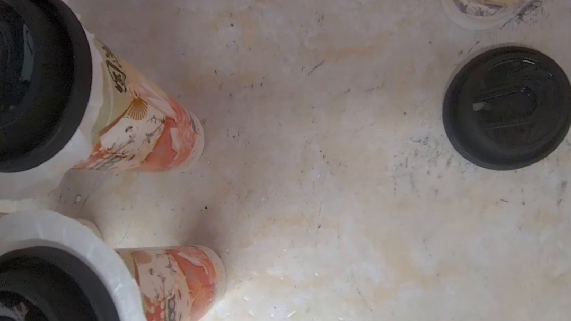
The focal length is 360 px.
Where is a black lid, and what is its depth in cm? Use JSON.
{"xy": [509, 101], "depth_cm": 26.9}
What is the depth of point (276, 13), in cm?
33.1
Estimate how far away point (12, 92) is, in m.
0.17
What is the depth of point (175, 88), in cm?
35.3
